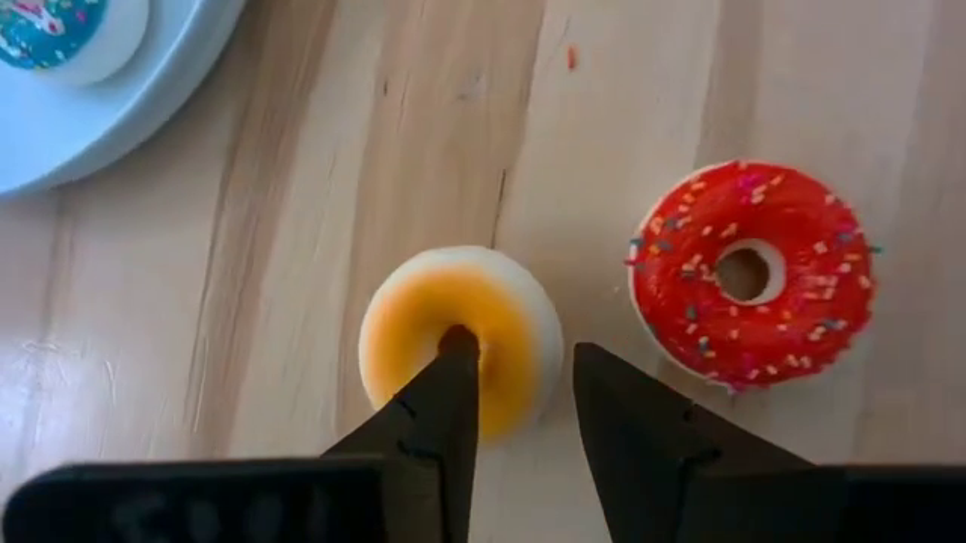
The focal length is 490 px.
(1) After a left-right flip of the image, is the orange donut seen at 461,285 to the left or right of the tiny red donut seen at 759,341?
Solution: right
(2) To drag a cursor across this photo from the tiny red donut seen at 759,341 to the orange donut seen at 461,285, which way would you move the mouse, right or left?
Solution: left
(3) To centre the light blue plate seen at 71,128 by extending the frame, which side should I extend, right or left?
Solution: left
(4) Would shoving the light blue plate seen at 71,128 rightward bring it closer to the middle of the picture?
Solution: yes
